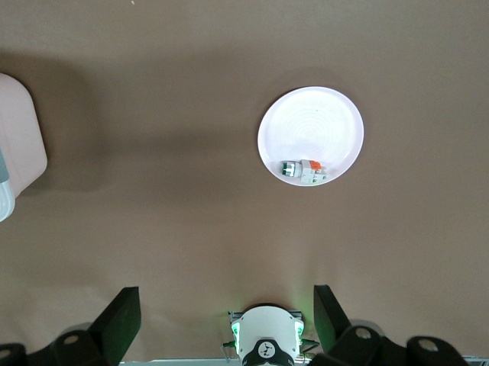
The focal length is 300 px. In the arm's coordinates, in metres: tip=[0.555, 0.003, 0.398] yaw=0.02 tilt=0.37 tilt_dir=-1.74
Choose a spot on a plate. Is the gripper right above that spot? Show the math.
Plate: at (313, 123)
Spot straight below the gripper: (254, 113)
Gap right in the picture ≈ 0.106 m
Gap up in the picture ≈ -0.017 m
Picture right, in the arm's axes = (cos(yaw), sin(yaw)) = (cos(0.02), sin(0.02)) = (1.000, 0.020)
Picture up, in the arm's axes = (-sin(yaw), cos(yaw)) = (-0.020, 1.000)
Move = gap right × picture right + gap up × picture up = 0.106 × (1.000, 0.020) + (-0.017) × (-0.020, 1.000) = (0.106, -0.015) m
New position = tip + move = (0.555, 0.003) + (0.106, -0.015) = (0.661, -0.012) m
Length of the move = √(0.106² + (-0.015)²) = 0.107 m
Lined up (within 0.02 m)? 0.107 ≥ 0.02, so no
